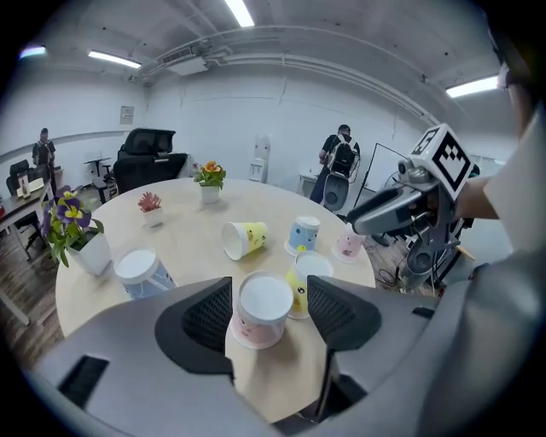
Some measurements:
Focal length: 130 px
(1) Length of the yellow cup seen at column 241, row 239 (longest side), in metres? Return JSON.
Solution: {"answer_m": 0.090}
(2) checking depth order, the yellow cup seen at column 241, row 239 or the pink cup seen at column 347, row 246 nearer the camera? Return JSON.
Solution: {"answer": "yellow cup"}
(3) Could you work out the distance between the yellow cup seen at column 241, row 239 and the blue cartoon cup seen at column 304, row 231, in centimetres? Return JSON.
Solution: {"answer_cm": 12.8}
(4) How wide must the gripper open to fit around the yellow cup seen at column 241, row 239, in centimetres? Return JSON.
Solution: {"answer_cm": 6.0}
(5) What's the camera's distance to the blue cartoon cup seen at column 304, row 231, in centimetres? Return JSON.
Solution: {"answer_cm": 26.2}
